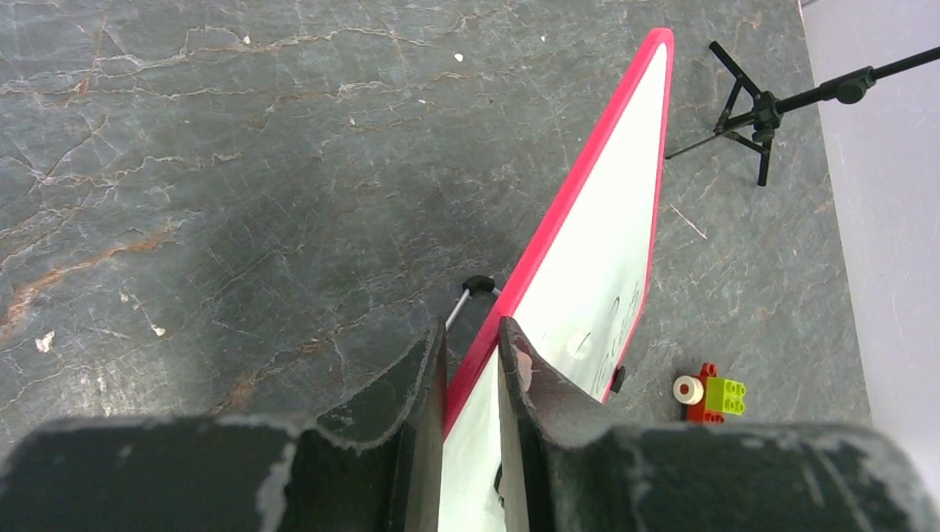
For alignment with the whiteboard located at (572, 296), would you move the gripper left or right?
right
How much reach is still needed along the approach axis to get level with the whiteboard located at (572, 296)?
~1.7 inches
